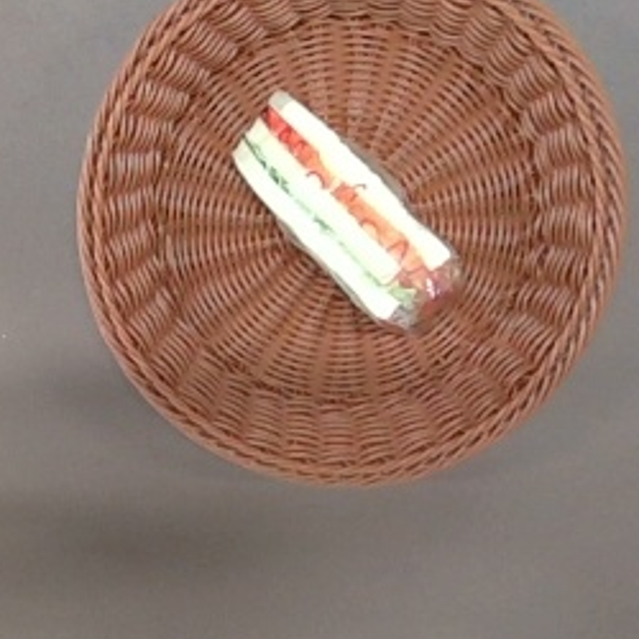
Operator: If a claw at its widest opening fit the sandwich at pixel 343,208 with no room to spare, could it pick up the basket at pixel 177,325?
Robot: No.
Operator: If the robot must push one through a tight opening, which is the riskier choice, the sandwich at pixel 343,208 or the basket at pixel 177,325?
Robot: The basket.
